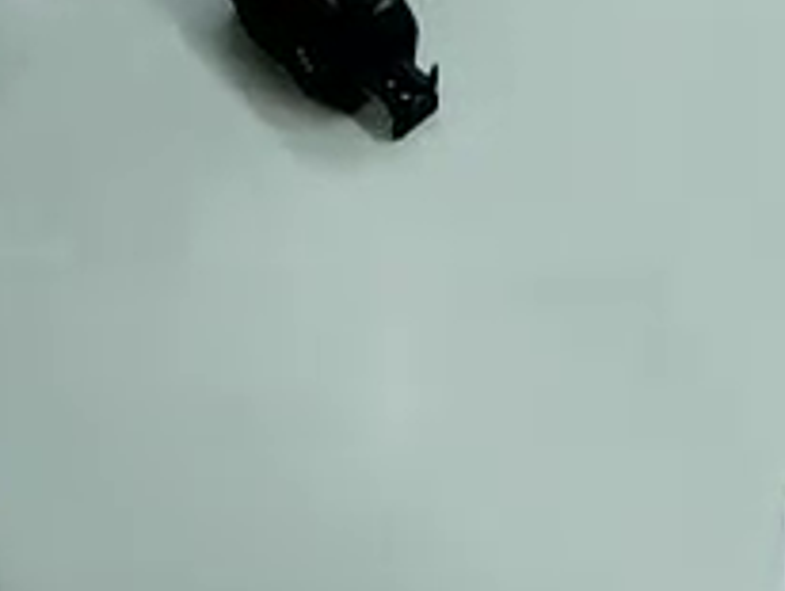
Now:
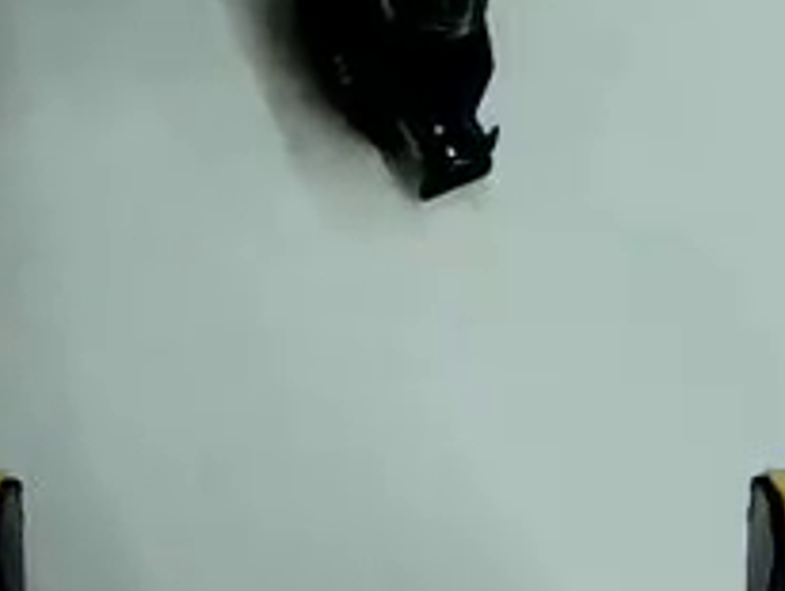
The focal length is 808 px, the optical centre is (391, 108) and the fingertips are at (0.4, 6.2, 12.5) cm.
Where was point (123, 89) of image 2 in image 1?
[127, 133]
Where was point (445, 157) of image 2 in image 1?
[403, 101]
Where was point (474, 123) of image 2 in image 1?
[416, 69]
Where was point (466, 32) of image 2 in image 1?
[390, 3]
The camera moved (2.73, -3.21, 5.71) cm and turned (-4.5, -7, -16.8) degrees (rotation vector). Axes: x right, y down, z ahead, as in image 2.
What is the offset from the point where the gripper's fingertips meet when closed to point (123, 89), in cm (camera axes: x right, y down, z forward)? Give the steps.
In image 1: (127, 133)
Lens distortion: small
Corrected for the turn = (127, 133) rotated by (4.5, 7, 16.8) degrees = (243, 9)
Disparity in x = 243 − 123 = 120 px
Pixels from centre = 243 − 391 = -148 px
Depth = (focal length × move right − pixels from centre × move ahead) ÷ disparity = (808 × 2.73 − (-148) × 5.71) ÷ 120 = (2205.84 − (-845.08)) ÷ 120 = 3050.92 ÷ 120 = 25.4 cm
Right of the camera ≈ -8.8 cm
Down from the camera ≈ -0.6 cm
Offset = (right, down, depth) − fingertips = (-8.8, -0.6, 25.4) − (0.4, 6.2, 12.5) = (-9.2, -6.8, 12.9) cm
Between the fingers? no
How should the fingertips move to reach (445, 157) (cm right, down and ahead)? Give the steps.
In image 1: (403, 101)
Lens distortion: small
Corrected for the turn = (403, 101) rotated by (4.5, 7, 16.8) degrees = (512, 56)
Disparity in y = 56 − 157 = -101 px
Pixels from centre = 56 − 108 = -52 px
Depth = (focal length × move down − pixels from centre × move ahead) ÷ disparity = (808 × (-3.21) − (-52) × 5.71) ÷ (-101) = (-2593.68 − (-296.92)) ÷ (-101) = -2296.76 ÷ (-101) = 22.7 cm
Right of the camera = (x − centre x) × depth ÷ focal length = (445 − 391) × 22.7 ÷ 808 = 1.5 cm
Down from the camera = (y − centre y) × depth ÷ focal length = (157 − 108) × 22.7 ÷ 808 = 1.4 cm
Offset = (right, down, depth) − fingertips = (1.5, 1.4, 22.7) − (0.4, 6.2, 12.5) = (1.1, -4.8, 10.2) cm
Between the fingers? no
